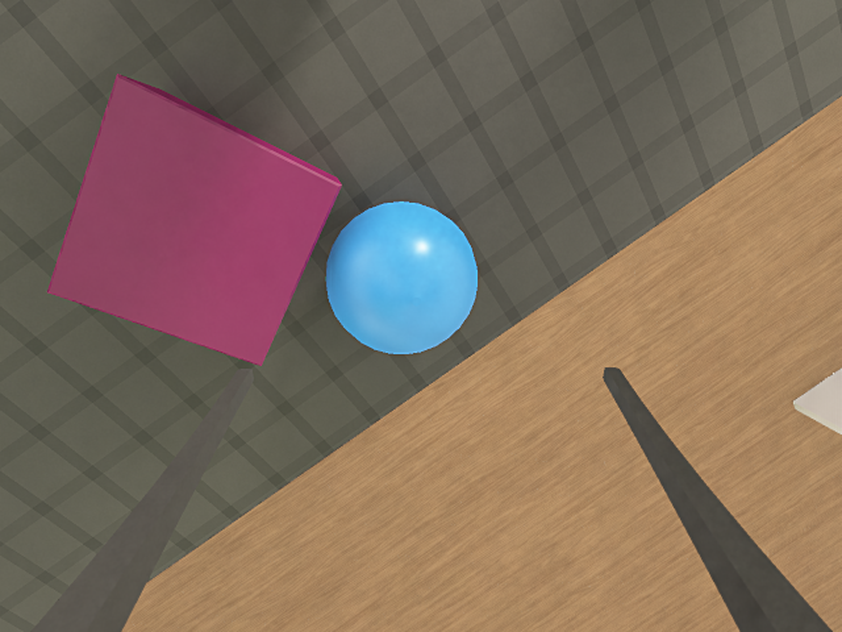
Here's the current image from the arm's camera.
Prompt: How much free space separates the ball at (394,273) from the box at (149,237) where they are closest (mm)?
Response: 7 millimetres

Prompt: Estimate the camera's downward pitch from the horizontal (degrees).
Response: 67 deg

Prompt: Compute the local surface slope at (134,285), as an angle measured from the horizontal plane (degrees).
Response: 0 deg

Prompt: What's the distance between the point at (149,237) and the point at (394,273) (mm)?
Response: 76 millimetres

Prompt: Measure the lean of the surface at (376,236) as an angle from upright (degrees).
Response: 37 deg

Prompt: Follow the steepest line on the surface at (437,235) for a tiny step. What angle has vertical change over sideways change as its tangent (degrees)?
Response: 51 deg

